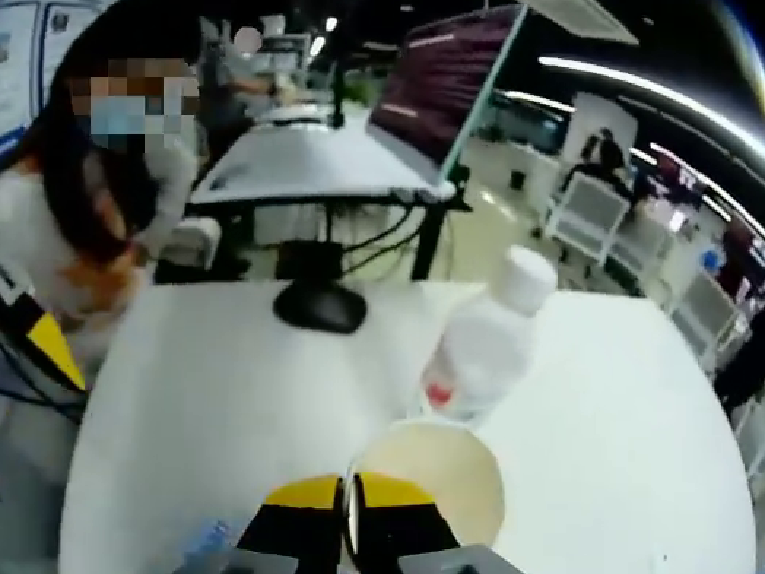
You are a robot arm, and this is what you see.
Q1. farther from camera: the black mouse at [320, 308] or the bottle at [489, 343]?
A1. the black mouse

Q2. farther from camera: the table at [186, 373] or the cup at [457, 481]?
A2. the table

Q3. What is the real-world size of the black mouse at [320, 308] at its longest? Measure in inches.
A3. ~4 in

Q4. What distance separates the black mouse at [320, 308] from the table at [186, 373]? Measure in inches.
A4. ~6 in

